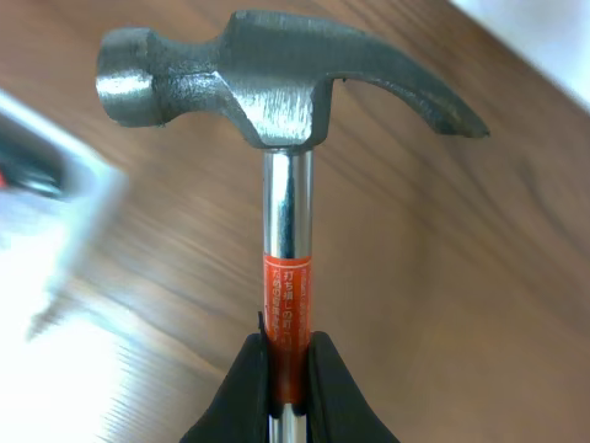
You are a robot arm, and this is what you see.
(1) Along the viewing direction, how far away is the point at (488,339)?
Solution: 34.0 centimetres
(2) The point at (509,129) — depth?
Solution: 32.8 centimetres
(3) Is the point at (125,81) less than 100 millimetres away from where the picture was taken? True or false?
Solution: True
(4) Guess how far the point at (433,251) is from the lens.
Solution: 32.6 centimetres
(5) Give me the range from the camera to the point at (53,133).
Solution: 27.4 centimetres
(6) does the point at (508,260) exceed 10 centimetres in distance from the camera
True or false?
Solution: True
